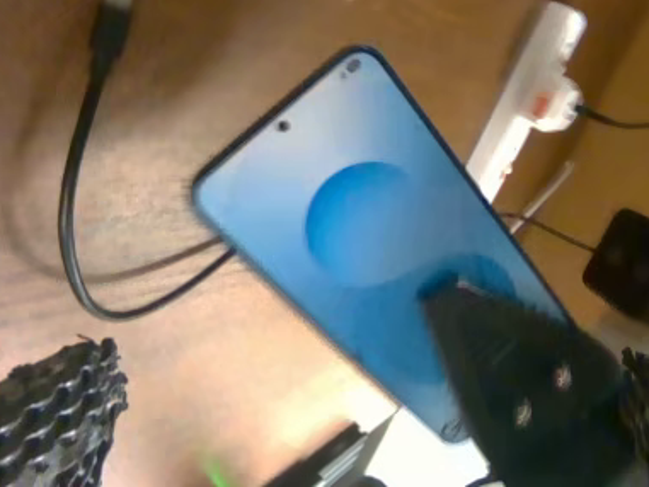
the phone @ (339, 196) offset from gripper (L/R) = 0.014 meters to the left
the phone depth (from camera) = 0.180 meters
